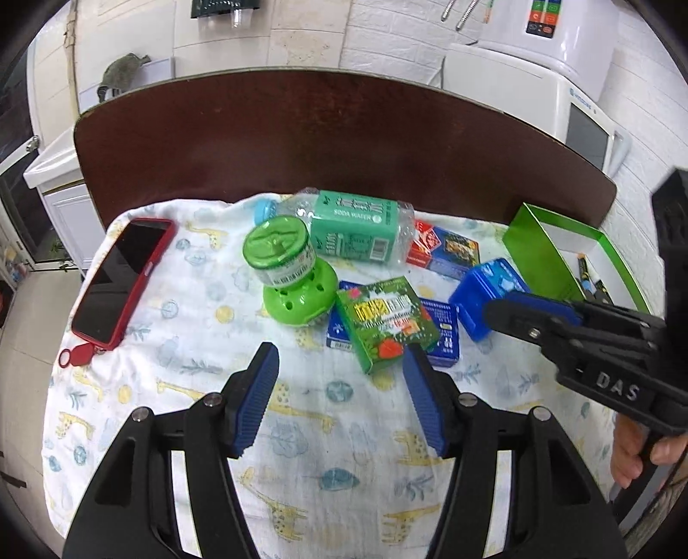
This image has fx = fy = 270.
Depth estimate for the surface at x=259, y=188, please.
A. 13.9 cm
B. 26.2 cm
B
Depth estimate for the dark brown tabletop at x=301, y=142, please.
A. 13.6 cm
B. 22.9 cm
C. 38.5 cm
B
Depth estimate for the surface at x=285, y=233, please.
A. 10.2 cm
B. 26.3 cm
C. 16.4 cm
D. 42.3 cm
C
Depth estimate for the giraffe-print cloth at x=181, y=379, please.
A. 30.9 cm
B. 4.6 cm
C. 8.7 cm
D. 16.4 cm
D
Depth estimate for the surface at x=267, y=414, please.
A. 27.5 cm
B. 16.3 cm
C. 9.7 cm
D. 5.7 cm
B
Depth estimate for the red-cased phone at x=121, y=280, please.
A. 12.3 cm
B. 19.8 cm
B
